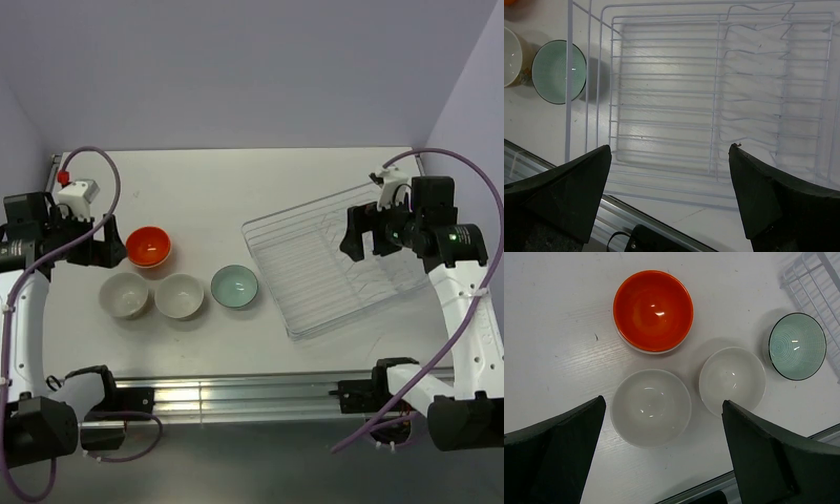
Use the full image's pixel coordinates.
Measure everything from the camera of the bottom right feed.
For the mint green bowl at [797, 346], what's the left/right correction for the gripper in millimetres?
243 millimetres right
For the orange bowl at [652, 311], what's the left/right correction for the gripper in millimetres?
25 millimetres left
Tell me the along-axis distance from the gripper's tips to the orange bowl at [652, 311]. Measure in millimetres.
198 millimetres
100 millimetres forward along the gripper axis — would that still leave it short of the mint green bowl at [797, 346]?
yes
